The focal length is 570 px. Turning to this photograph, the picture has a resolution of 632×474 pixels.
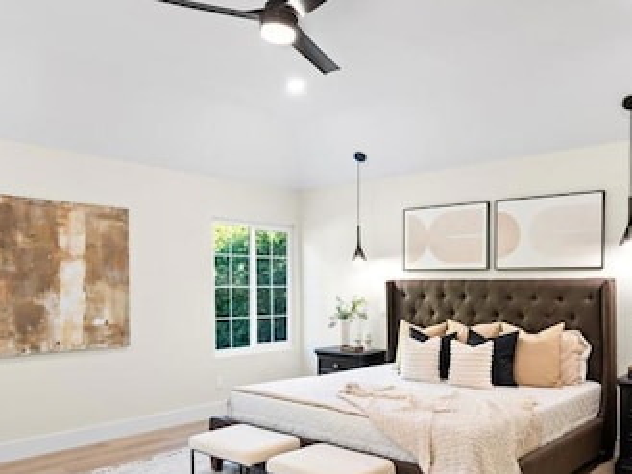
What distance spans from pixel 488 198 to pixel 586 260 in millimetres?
1089

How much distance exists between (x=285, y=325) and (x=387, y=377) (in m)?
2.51

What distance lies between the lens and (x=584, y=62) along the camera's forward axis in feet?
13.6

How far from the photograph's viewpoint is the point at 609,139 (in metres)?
4.64

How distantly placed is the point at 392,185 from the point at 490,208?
1.20 meters

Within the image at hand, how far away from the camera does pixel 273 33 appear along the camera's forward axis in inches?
117

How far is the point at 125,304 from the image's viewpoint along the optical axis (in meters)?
5.48

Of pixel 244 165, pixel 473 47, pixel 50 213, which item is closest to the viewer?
pixel 473 47

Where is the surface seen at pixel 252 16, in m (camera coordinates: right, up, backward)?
(-0.30, 1.06, -2.98)

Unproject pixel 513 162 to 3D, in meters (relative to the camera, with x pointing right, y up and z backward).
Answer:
(1.82, 0.67, -5.25)

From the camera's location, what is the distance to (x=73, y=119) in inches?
196

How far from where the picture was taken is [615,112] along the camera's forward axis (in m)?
4.42

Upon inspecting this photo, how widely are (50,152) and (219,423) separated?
273 centimetres

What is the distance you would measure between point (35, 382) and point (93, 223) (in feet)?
4.78

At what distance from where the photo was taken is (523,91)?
14.9 ft

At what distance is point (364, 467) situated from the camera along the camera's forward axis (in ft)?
9.50

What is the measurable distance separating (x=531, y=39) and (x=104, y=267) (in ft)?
13.1

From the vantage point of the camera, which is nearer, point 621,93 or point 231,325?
point 621,93

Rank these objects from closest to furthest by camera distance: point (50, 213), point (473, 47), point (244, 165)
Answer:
point (473, 47) → point (50, 213) → point (244, 165)

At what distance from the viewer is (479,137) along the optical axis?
5.22m

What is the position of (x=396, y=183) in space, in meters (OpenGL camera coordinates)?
(0.88, 0.55, -6.18)

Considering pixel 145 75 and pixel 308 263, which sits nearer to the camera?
pixel 145 75

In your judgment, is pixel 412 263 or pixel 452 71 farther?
pixel 412 263
